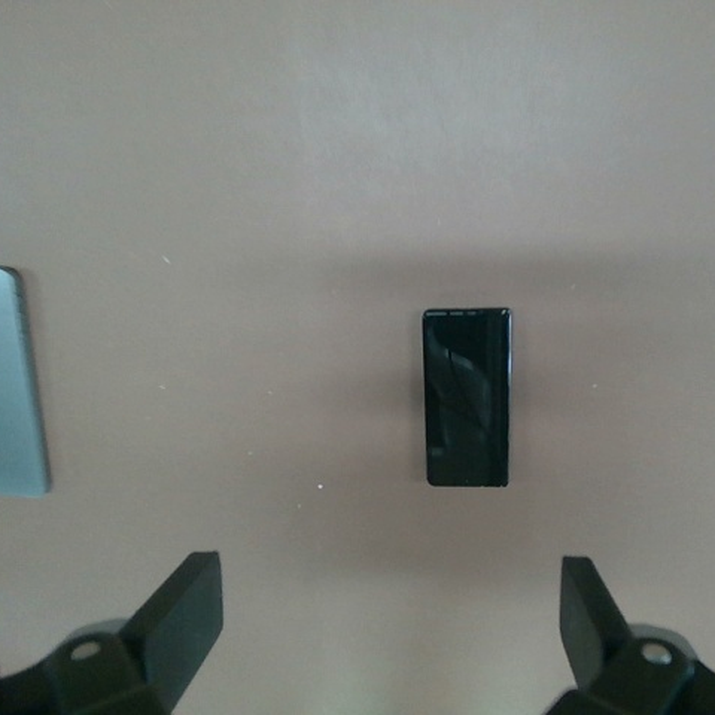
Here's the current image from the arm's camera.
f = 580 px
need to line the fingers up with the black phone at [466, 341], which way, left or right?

The black phone at [466, 341] lies to the gripper's right.

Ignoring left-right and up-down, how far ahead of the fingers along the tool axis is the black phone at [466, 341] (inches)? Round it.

In the pointing direction, the distance still to close between the jaws and the black phone at [466, 341] is 12 inches.

